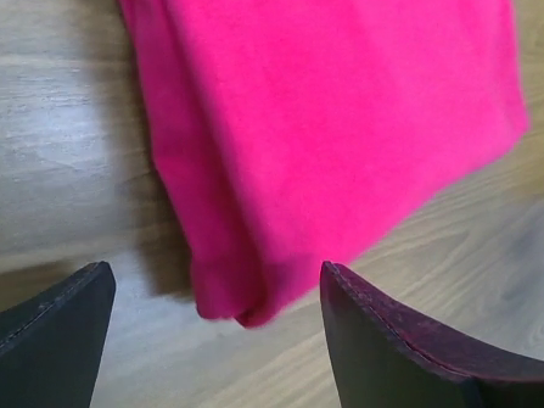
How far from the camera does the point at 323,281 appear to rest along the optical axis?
153 mm

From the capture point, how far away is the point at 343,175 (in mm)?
172

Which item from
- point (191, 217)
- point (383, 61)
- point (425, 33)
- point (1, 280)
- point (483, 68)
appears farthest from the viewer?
point (483, 68)

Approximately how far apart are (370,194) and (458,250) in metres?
0.187

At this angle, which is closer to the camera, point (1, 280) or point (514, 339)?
point (1, 280)

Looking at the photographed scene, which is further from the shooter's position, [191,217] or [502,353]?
[191,217]

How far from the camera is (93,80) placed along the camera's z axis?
0.150 metres

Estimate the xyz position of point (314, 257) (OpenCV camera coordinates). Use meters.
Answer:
(0.014, 0.018, 0.162)

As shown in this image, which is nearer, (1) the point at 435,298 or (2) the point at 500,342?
(1) the point at 435,298

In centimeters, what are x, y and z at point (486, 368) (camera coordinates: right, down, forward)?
(3.1, 2.4, 7.0)

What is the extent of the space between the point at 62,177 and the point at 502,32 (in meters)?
0.257

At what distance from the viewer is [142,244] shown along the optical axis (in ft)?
0.547

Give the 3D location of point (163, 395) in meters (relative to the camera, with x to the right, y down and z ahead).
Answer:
(-0.042, 0.073, 0.177)

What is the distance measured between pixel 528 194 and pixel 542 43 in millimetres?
126

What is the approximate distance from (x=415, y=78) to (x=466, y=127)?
0.045 meters

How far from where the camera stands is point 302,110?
161 mm

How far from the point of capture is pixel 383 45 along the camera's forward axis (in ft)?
0.636

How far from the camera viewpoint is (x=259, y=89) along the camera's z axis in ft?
0.490

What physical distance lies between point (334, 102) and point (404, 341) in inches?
4.11

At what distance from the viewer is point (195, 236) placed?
6.20 inches

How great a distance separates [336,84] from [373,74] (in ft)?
0.073

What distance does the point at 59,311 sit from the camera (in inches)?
4.05

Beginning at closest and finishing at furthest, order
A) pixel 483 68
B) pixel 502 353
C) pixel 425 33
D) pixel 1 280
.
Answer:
1. pixel 502 353
2. pixel 1 280
3. pixel 425 33
4. pixel 483 68
